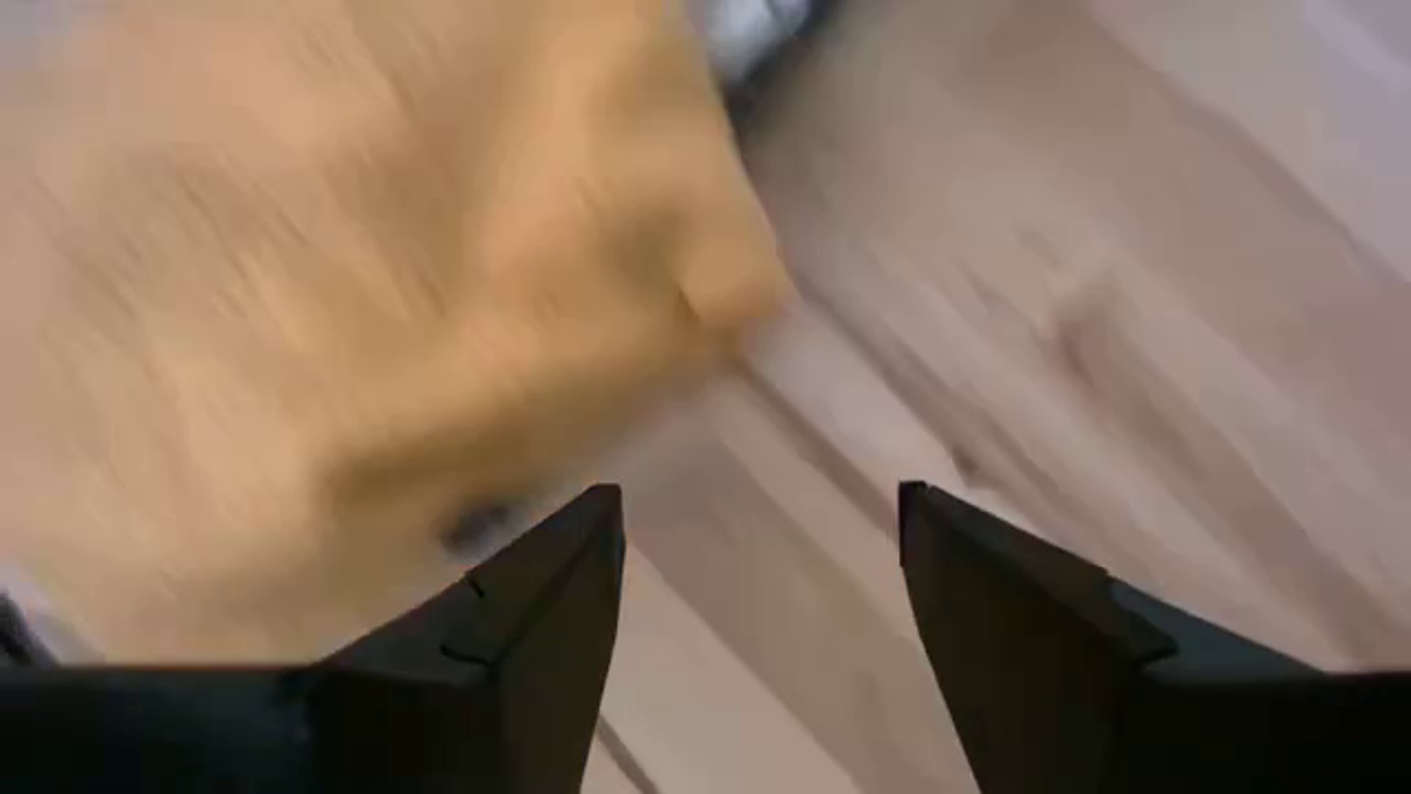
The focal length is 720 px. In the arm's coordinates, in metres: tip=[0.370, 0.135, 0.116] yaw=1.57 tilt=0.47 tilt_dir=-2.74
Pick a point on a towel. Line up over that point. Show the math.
Towel: at (334, 290)
Where the gripper would land: (808, 481)
Gap right in the picture ≈ -0.108 m
Gap up in the picture ≈ 0.048 m
Picture right, in the arm's axes = (cos(yaw), sin(yaw)) = (cos(1.57), sin(1.57)) = (0.001, 1.000)
Picture up, in the arm's axes = (-sin(yaw), cos(yaw)) = (-1.000, 0.001)
Move = gap right × picture right + gap up × picture up = -0.108 × (0.001, 1.000) + 0.048 × (-1.000, 0.001) = (-0.048, -0.108) m
Target = tip + move = (0.370, 0.135) + (-0.048, -0.108) = (0.322, 0.027) m
Length of the move = √((-0.048)² + (-0.108)²) = 0.118 m
Already lined up (within 0.02 m)? 0.118 ≥ 0.02, so no
